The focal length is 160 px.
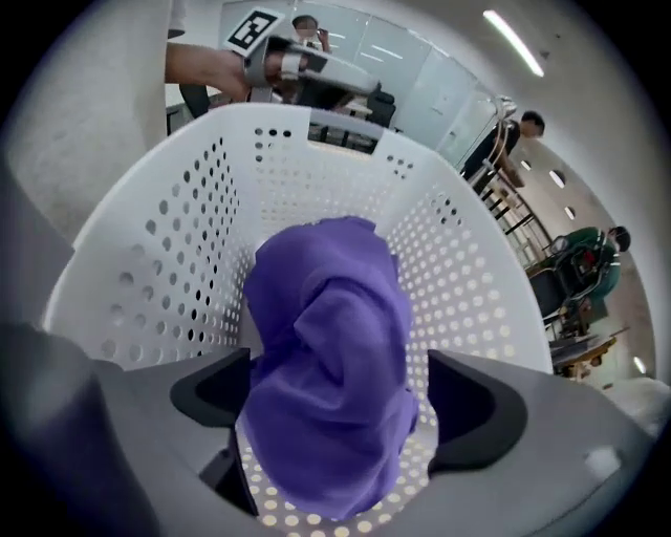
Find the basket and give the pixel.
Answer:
[188, 240]

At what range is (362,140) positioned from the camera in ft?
7.422

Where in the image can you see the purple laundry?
[331,356]

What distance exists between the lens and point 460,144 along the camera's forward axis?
2.396 m
